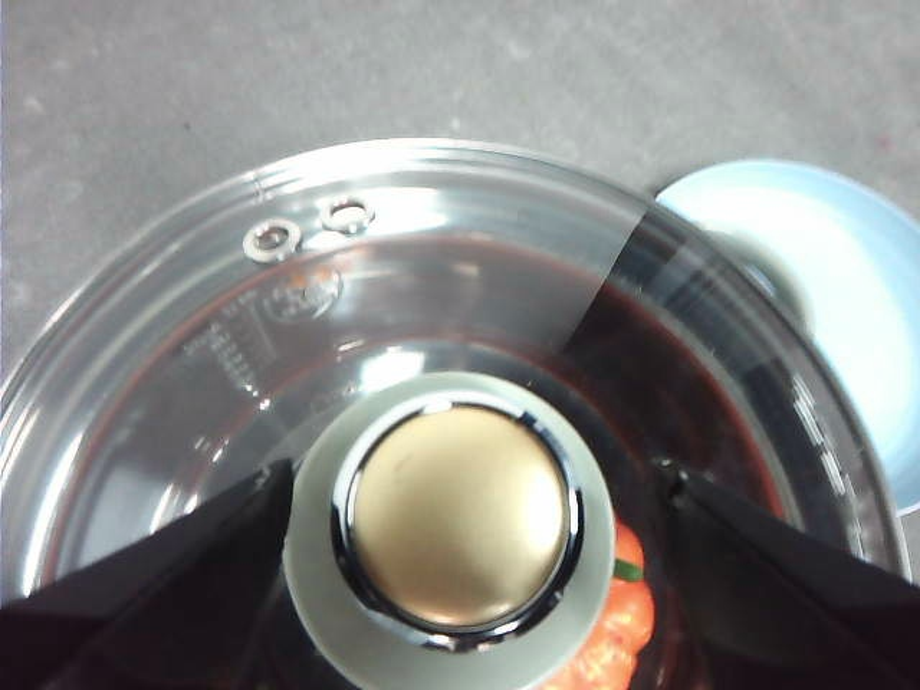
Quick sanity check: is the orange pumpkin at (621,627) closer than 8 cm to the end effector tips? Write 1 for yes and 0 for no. 0
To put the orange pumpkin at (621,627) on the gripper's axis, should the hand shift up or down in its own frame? down
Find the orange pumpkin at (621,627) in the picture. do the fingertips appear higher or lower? higher
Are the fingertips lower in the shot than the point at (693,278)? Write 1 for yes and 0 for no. 1
